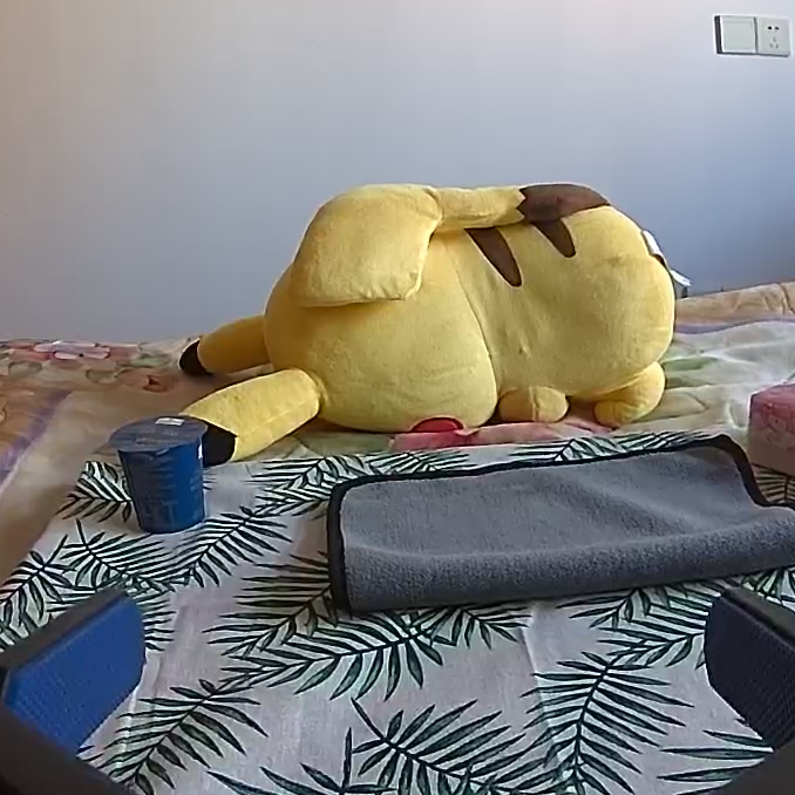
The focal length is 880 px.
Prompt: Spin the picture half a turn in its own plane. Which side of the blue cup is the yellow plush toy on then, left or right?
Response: Left.

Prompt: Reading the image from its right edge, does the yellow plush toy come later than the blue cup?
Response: No.

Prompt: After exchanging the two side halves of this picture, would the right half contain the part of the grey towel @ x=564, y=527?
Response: No.

